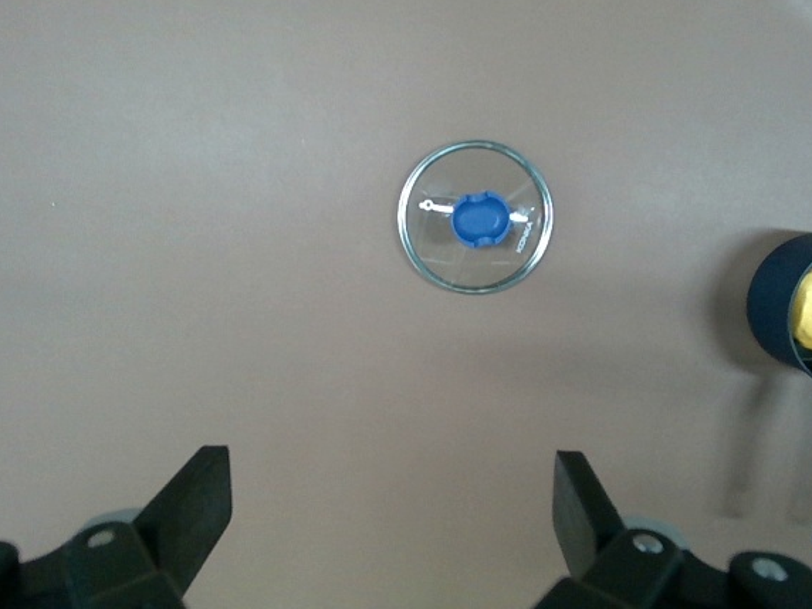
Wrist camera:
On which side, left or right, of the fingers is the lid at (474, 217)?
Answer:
right
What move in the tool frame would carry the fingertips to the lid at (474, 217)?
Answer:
right 0.059 metres, up 0.085 metres, forward 0.423 metres
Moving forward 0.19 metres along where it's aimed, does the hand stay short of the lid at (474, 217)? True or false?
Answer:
true
